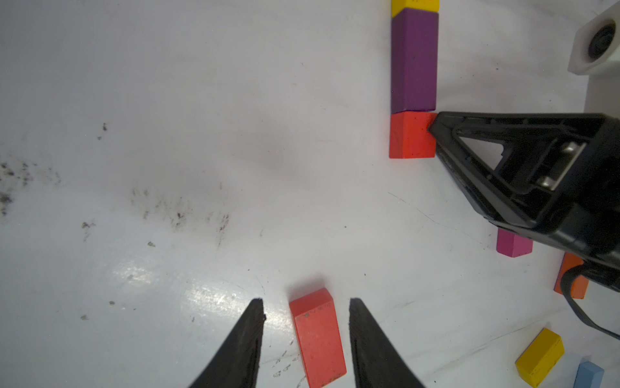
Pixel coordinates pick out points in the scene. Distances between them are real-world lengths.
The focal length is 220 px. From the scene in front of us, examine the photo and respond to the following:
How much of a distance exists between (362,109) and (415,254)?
4.79 inches

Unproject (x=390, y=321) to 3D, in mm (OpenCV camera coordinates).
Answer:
(72, 106, 187)

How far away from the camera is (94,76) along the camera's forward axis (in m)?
0.106

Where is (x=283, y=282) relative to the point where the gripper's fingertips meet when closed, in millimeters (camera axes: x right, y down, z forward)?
(-17, 10, 56)

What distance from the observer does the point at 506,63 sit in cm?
18.8

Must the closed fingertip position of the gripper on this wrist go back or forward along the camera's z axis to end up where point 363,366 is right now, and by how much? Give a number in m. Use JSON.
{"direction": "back", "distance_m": 0.018}

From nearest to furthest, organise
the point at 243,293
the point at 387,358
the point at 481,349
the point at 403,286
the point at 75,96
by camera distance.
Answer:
1. the point at 387,358
2. the point at 75,96
3. the point at 243,293
4. the point at 403,286
5. the point at 481,349

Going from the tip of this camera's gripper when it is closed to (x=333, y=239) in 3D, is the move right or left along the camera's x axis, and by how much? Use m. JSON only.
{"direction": "right", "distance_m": 0.019}

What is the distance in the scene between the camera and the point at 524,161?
12.8 cm

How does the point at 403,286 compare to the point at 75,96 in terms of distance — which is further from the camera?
the point at 403,286

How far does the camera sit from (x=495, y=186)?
12.8 cm

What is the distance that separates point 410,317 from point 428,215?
0.285ft

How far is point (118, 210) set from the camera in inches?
4.60

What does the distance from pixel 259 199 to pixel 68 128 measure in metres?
0.098

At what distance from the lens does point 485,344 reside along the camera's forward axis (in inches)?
9.15

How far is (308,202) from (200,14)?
118 millimetres

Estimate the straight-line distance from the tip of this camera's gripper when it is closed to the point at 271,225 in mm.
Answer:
61

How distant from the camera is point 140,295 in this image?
0.125 m

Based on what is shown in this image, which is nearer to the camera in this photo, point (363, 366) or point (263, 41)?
point (363, 366)

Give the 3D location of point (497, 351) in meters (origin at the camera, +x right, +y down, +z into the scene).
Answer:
(0.212, 0.169, 0.241)

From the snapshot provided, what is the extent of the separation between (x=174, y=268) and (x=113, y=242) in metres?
0.033

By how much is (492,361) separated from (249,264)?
29.5 cm

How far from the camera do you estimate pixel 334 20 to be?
0.138 metres

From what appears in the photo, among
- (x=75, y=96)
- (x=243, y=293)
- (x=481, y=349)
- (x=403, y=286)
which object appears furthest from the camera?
(x=481, y=349)

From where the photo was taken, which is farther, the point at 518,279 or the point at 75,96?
the point at 518,279

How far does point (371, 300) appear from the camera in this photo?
177 millimetres

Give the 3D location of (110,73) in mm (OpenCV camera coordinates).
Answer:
(-98, -54, 108)
